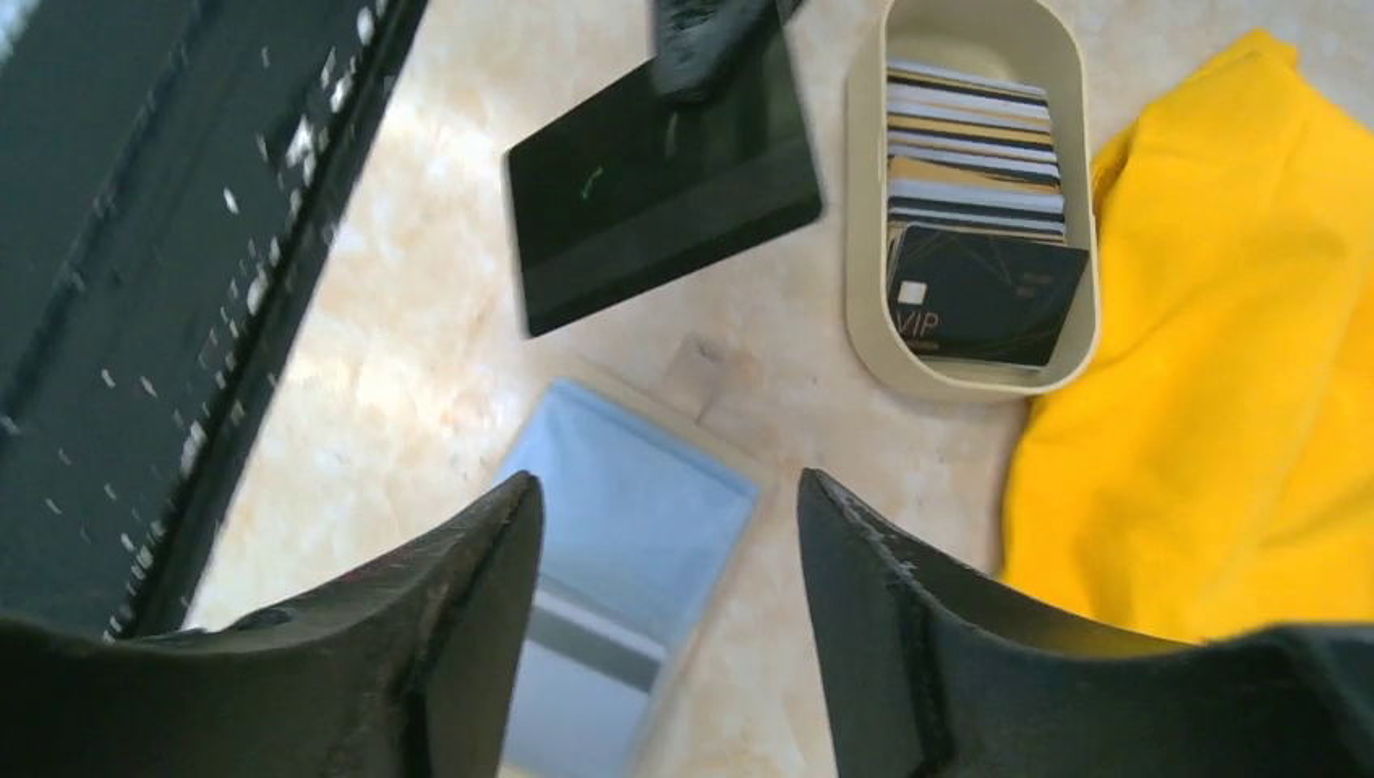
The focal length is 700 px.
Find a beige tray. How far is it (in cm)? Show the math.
Position in the image: (998, 39)
Edges: (846, 200), (1089, 200)
Apparent span = 1089 − 846 = 243 px
Real span ≈ 10.7 cm
Distance = focal length × real span / apparent span = 700 × 10.7 / 243 = 30.8 cm
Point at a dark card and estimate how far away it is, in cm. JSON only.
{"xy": [655, 182], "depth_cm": 15.7}
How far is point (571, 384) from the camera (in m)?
0.284
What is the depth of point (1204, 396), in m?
0.287
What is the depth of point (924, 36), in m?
0.335
